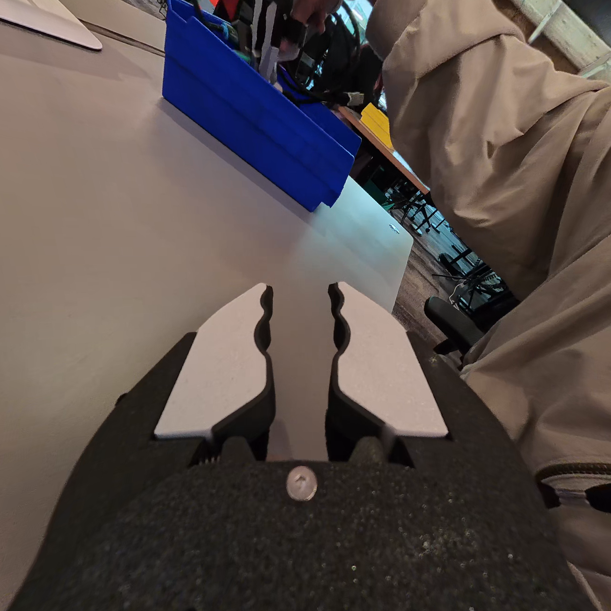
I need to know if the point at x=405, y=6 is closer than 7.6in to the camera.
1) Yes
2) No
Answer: 2)
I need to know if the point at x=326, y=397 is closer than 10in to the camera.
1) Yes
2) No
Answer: 1)
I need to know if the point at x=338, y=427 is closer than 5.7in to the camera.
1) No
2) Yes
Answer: 2)
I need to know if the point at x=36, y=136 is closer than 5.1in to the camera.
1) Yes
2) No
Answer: 2)
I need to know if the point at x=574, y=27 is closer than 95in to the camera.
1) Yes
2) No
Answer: 2)
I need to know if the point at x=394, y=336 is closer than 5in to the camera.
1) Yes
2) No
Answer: 1)
